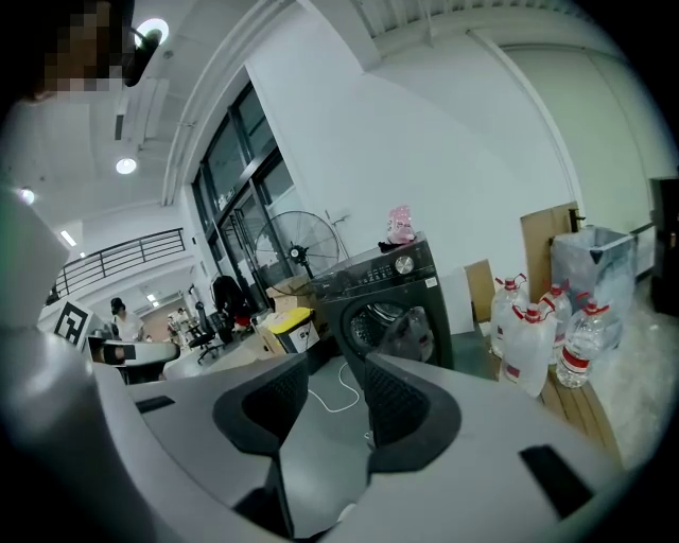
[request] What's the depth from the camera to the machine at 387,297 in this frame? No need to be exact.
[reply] I'd estimate 0.65 meters.
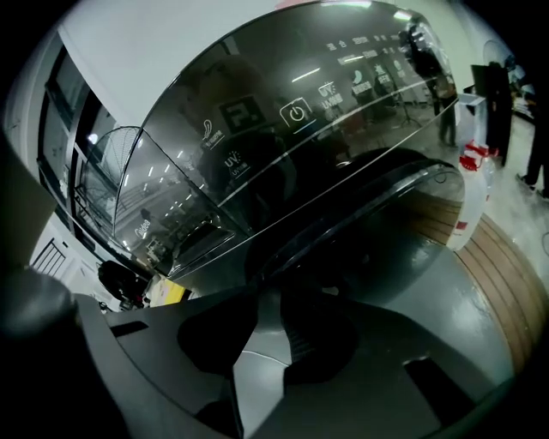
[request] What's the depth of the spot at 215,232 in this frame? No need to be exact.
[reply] I'd estimate 0.12 meters.
